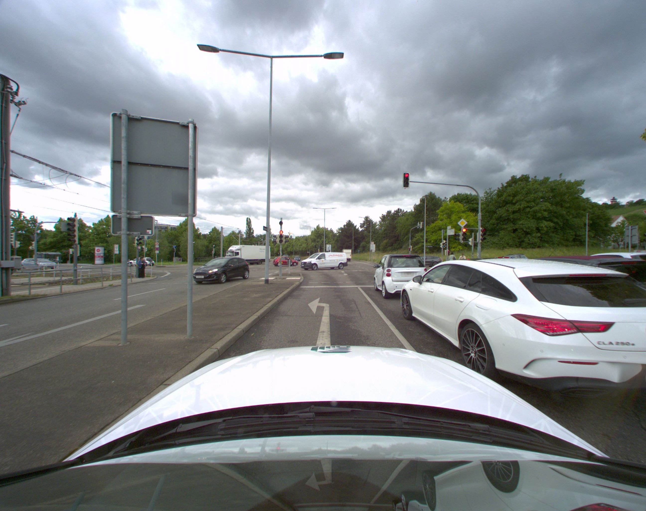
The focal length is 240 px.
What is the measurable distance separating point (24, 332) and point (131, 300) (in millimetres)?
3673

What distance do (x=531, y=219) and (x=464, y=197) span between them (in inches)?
735

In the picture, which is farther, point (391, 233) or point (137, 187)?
point (391, 233)

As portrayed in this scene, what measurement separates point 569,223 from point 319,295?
6313 cm

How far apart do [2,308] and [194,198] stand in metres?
8.68

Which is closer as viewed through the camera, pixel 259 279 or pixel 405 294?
pixel 405 294

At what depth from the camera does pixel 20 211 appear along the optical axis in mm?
50939

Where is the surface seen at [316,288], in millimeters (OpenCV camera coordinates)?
(-490, 1553, 11036)

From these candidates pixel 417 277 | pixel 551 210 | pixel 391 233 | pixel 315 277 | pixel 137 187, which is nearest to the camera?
pixel 137 187

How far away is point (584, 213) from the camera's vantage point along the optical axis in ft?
162

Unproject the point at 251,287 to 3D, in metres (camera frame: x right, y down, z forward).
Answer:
(-3.25, 1.41, 10.33)

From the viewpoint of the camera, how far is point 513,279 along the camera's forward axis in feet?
8.89

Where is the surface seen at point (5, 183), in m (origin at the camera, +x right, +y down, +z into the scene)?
(-11.93, -2.58, 8.96)

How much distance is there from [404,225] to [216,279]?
6293 cm

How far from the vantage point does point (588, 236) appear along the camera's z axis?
49616mm

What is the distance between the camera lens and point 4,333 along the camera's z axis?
4914mm

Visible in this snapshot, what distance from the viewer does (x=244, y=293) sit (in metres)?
8.94

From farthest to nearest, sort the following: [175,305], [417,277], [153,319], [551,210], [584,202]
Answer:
[551,210] → [584,202] → [175,305] → [153,319] → [417,277]

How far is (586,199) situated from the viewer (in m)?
53.6

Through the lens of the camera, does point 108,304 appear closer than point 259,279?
Yes

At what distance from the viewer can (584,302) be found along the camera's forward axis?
217 cm

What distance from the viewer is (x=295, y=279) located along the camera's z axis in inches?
583

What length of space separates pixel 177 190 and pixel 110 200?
38.8 inches
